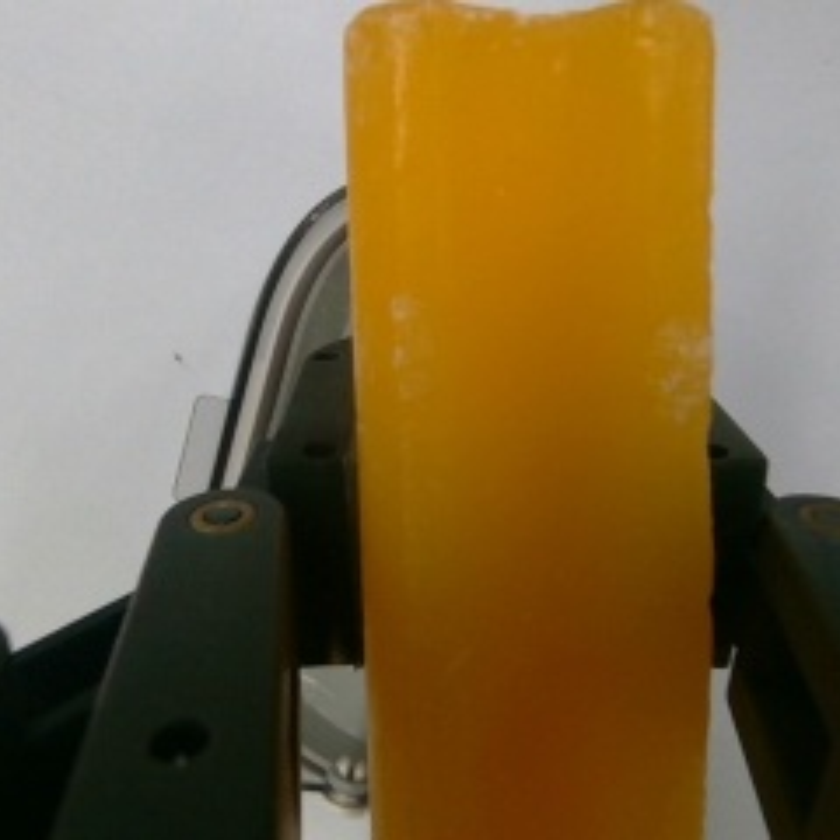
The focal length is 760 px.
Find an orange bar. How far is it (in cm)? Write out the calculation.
Location: (530, 120)
Opposite edges: (358, 420), (705, 420)
Span in the image = 705 - 358 = 347 px
Actual span ≈ 3.3 cm
Depth = focal length * actual span / span in the image = 760 * 3.3 / 347 = 7.2 cm
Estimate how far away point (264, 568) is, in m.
0.070
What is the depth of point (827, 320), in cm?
19.3
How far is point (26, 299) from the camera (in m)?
0.204
